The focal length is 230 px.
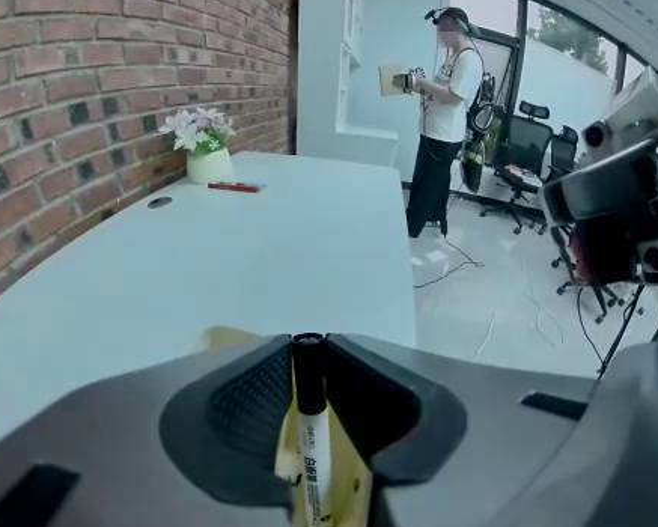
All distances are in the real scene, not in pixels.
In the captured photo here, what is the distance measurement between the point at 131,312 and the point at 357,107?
243.5 centimetres

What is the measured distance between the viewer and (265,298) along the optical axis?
0.876 feet

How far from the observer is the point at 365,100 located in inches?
74.35

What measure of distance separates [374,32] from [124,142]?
7.747 ft

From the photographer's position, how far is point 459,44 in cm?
81.9

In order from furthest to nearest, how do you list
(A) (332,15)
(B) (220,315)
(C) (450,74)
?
(C) (450,74) → (A) (332,15) → (B) (220,315)

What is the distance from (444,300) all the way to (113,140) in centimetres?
156.0

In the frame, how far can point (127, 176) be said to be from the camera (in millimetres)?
387

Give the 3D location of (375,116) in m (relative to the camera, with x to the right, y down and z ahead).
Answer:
(0.500, -1.471, 1.980)

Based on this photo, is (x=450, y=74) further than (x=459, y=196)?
No

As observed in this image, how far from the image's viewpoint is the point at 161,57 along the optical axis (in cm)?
32.9

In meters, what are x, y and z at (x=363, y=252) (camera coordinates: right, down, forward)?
(0.054, -0.017, 0.351)

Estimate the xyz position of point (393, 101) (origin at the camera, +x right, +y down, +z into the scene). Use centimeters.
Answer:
(67.4, -157.3, 185.4)

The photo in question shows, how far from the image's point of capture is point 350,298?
279 mm

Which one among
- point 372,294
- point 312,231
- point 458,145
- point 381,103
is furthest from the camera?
point 381,103

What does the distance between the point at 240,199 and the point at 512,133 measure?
114.23 inches

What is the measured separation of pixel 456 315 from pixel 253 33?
168.2cm

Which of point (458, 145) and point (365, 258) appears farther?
point (458, 145)

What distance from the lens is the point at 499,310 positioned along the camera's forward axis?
47.93 inches

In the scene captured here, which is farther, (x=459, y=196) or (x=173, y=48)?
(x=459, y=196)

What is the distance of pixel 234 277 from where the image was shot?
0.28 meters

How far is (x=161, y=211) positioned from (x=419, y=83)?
4.429 ft

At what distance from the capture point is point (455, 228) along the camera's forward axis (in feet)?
6.23
